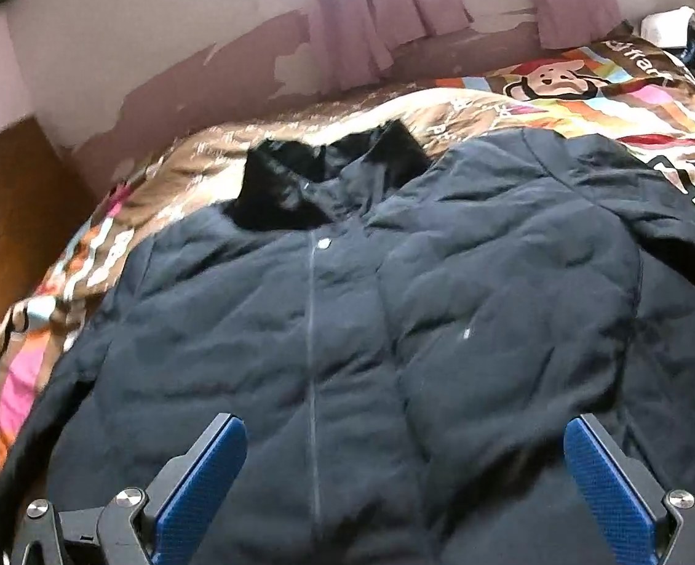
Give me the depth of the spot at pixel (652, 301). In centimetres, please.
17.2
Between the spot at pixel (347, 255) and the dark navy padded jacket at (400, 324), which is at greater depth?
spot at pixel (347, 255)
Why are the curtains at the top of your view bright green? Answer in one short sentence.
The curtains are not green; they are a dusty pinkish-purple.
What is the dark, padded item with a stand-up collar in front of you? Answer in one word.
Jacket
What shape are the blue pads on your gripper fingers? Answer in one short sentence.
They are long and narrow with straight edges, like slanted strips.
